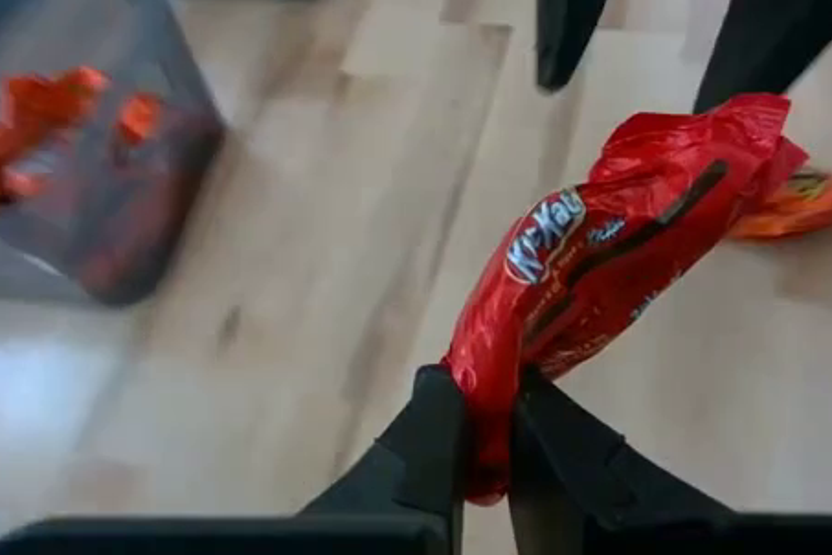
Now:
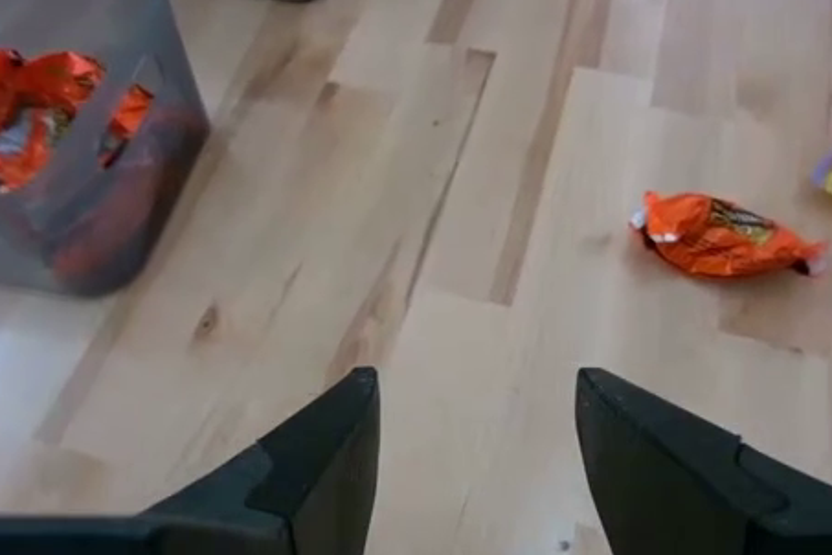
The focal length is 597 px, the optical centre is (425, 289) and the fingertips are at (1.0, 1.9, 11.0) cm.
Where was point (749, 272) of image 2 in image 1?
[801, 230]
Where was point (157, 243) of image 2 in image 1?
[177, 248]
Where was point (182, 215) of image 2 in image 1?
[203, 219]
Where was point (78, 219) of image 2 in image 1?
[95, 228]
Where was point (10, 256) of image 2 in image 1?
[35, 269]
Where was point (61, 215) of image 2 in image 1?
[78, 225]
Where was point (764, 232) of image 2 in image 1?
[817, 184]
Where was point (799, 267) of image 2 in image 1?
out of view
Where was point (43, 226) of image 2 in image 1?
[62, 237]
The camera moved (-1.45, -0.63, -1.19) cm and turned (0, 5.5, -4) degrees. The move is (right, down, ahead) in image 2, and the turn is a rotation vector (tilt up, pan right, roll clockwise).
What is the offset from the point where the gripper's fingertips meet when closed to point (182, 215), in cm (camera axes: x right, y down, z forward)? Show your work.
Match in image 1: (203, 219)
Lens distortion: small
Corrected for the turn = (203, 219) rotated by (0, -5.5, 4) degrees = (141, 198)
Disparity in x = 141 - 182 = -41 px
Pixels from centre = 141 - 425 = -284 px
Depth = (focal length * move right - pixels from centre * move ahead) / disparity = (597 * (-1.45) - (-284) * (-1.19)) / (-41) = (-865.65 - 337.96) / (-41) = -1203.61 / (-41) = 29.4 cm
Right of the camera = (x - centre x) * depth / focal length = (182 - 425) * 29.4 / 597 = -12.0 cm
Down from the camera = (y - centre y) * depth / focal length = (215 - 289) * 29.4 / 597 = -3.6 cm
From the fingertips = (right, down, depth) - fingertips = (-12.0, -3.6, 29.4) - (1.0, 1.9, 11.0) = (-13.0, -5.5, 18.4) cm
Between the fingers? no
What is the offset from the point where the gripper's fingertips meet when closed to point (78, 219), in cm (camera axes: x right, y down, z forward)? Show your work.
Match in image 1: (95, 228)
Lens distortion: small
Corrected for the turn = (95, 228) rotated by (0, -5.5, 4) degrees = (21, 198)
Disparity in x = 21 - 78 = -57 px
Pixels from centre = 21 - 425 = -404 px
Depth = (focal length * move right - pixels from centre * move ahead) / disparity = (597 * (-1.45) - (-404) * (-1.19)) / (-57) = (-865.65 - 480.76) / (-57) = -1346.41 / (-57) = 23.6 cm
Right of the camera = (x - centre x) * depth / focal length = (78 - 425) * 23.6 / 597 = -13.7 cm
Down from the camera = (y - centre y) * depth / focal length = (219 - 289) * 23.6 / 597 = -2.8 cm
From the fingertips = (right, down, depth) - fingertips = (-13.7, -2.8, 23.6) - (1.0, 1.9, 11.0) = (-14.7, -4.7, 12.6) cm
Between the fingers? no
